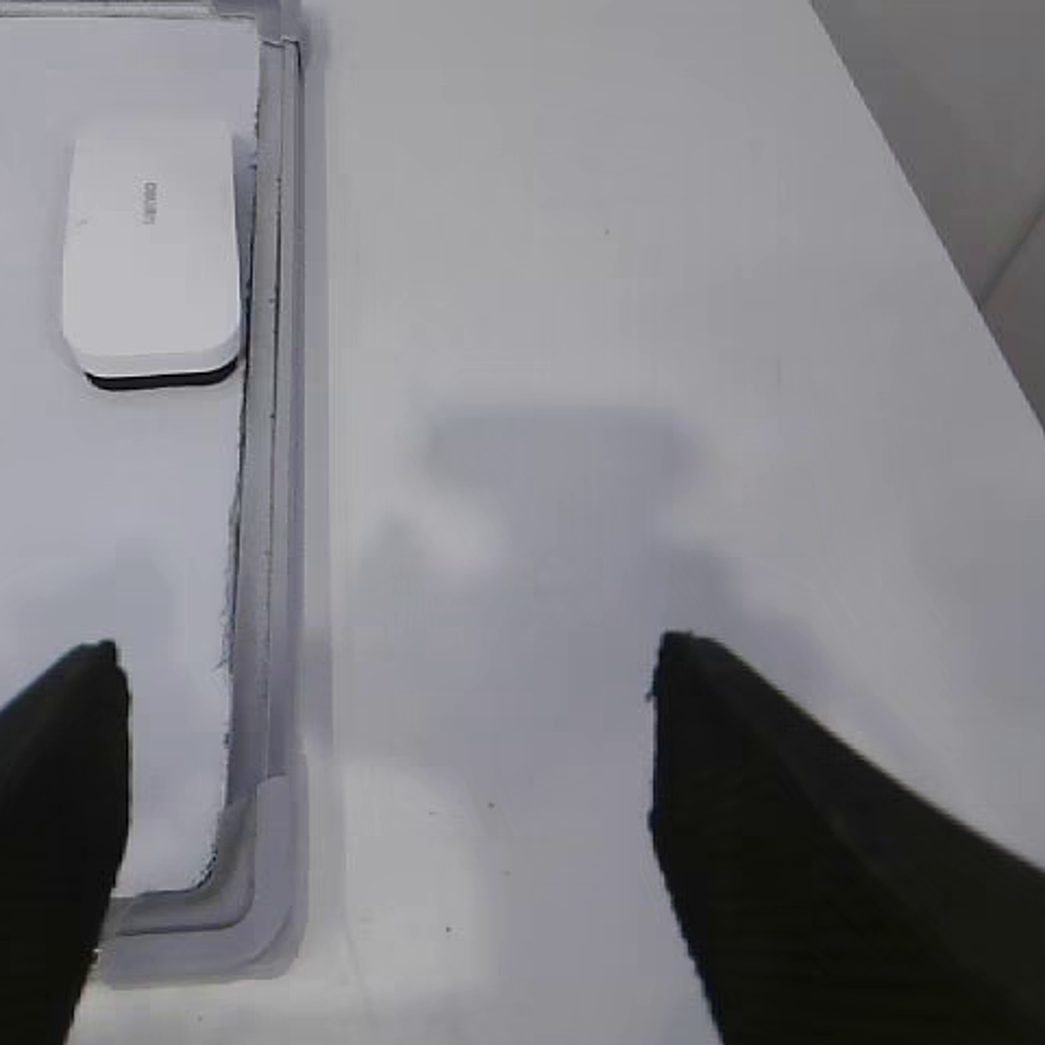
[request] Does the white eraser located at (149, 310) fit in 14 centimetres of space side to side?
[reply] Yes.
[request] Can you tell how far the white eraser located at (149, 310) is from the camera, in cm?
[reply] 38.4 centimetres, roughly.
